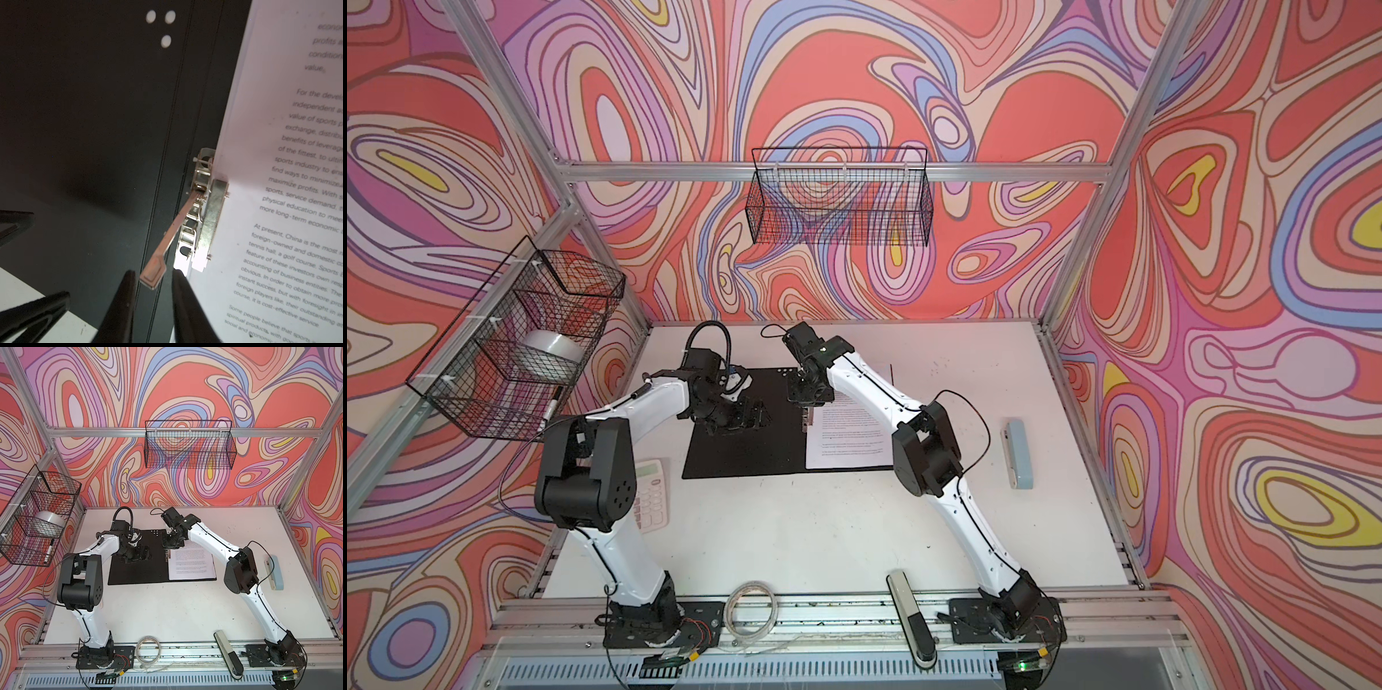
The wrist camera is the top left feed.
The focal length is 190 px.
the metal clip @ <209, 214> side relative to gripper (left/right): Right
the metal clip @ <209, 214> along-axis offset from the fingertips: 55 mm
